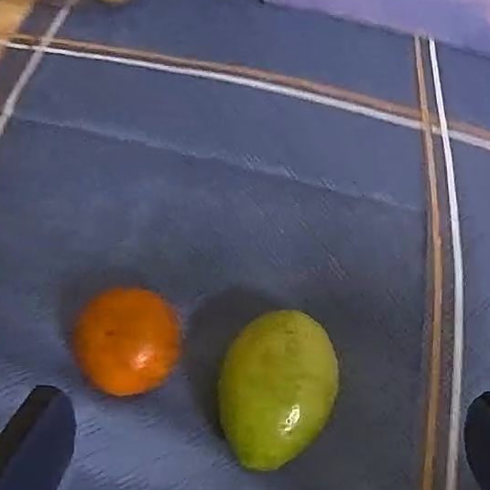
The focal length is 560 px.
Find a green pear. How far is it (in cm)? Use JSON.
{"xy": [278, 375], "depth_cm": 16.6}
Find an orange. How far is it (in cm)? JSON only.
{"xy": [125, 342], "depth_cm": 16.9}
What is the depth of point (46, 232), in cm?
20.4
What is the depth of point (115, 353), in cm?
16.8
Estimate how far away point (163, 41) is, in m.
0.26
